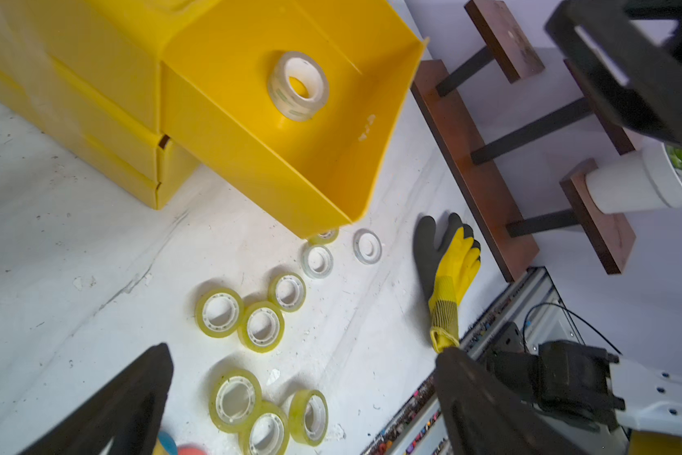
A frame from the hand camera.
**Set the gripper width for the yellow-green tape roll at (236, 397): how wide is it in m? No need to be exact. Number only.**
0.05

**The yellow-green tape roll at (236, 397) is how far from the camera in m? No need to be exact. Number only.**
0.28

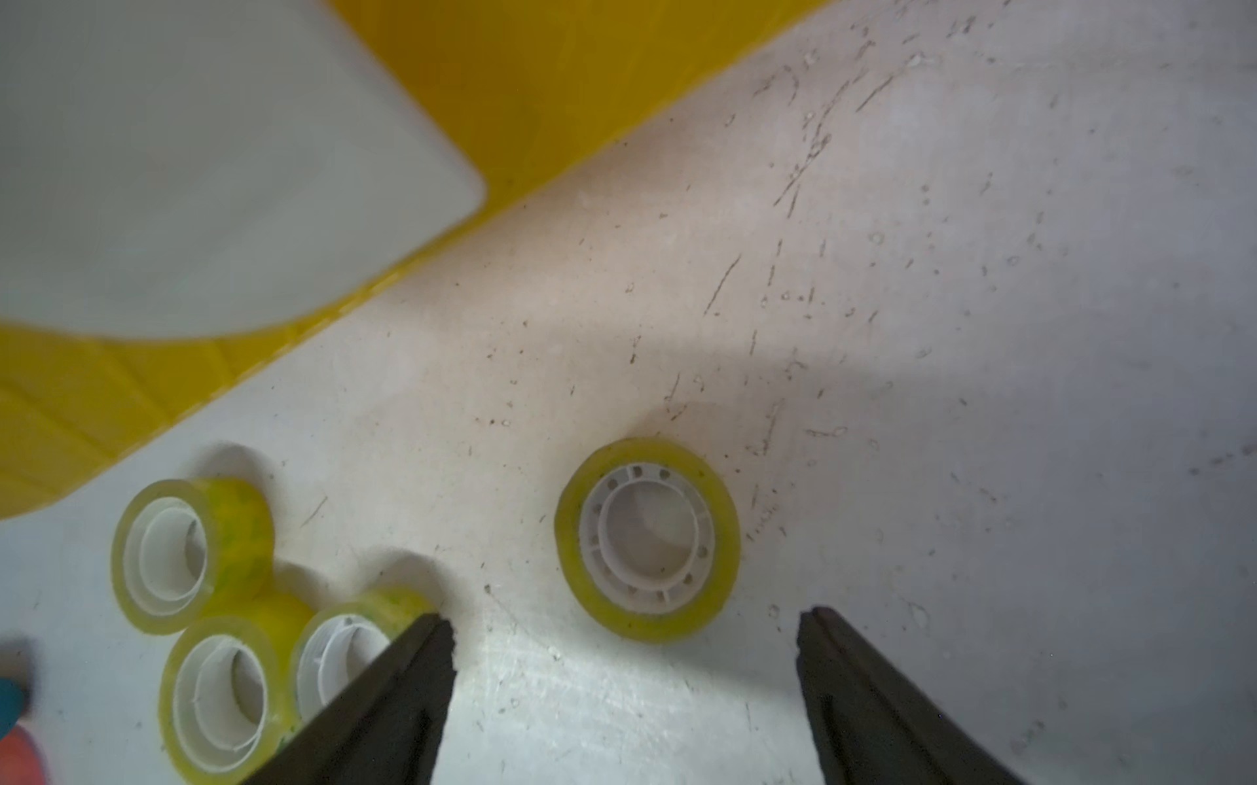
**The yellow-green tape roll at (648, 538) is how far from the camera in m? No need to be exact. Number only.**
0.13

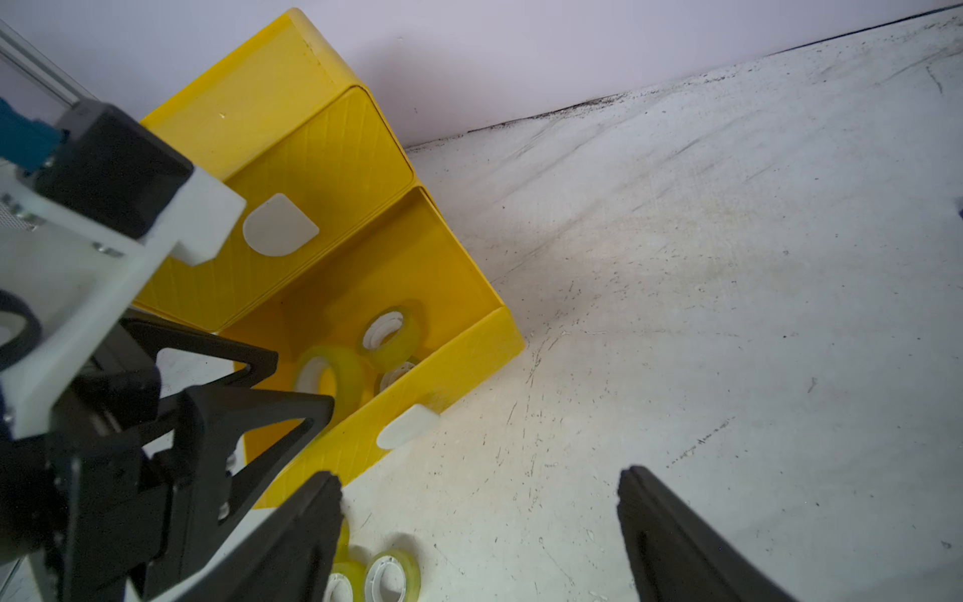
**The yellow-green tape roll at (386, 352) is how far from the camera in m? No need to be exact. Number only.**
0.24

